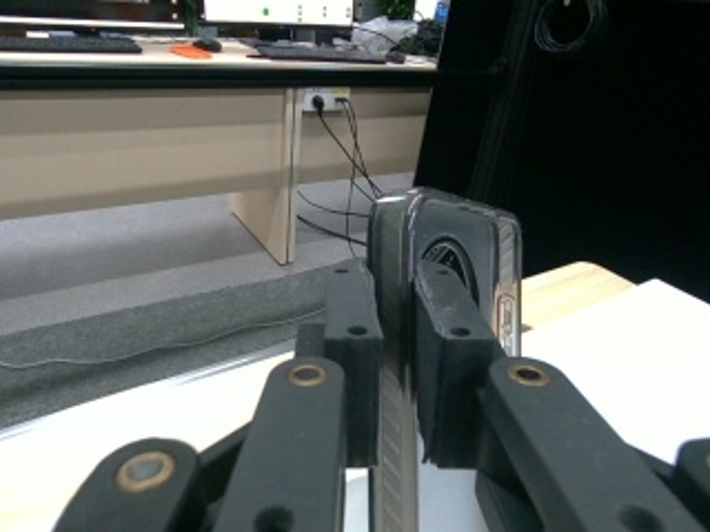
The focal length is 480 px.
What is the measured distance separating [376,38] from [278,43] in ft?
1.208

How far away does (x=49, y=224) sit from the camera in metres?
1.985

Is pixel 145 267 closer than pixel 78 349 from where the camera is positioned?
No

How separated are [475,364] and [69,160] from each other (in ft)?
5.024

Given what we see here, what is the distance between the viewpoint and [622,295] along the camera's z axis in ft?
1.935

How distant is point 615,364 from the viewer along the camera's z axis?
476mm

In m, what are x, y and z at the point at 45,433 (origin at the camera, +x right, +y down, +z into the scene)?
(-0.240, 0.130, 0.367)

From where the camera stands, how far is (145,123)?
1379 millimetres

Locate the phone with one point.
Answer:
(460, 267)

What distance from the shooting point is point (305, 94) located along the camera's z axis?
1532 mm

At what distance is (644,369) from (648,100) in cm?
90.8

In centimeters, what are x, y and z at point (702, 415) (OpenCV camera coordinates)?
(30.7, 13.2, 42.6)

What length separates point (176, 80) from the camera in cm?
99.4

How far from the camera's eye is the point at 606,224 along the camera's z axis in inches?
49.62

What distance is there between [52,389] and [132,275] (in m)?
0.559

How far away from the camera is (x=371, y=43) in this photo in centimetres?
181.3

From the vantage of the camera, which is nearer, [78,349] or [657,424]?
[657,424]

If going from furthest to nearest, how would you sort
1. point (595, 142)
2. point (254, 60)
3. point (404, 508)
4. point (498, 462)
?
point (254, 60), point (595, 142), point (404, 508), point (498, 462)
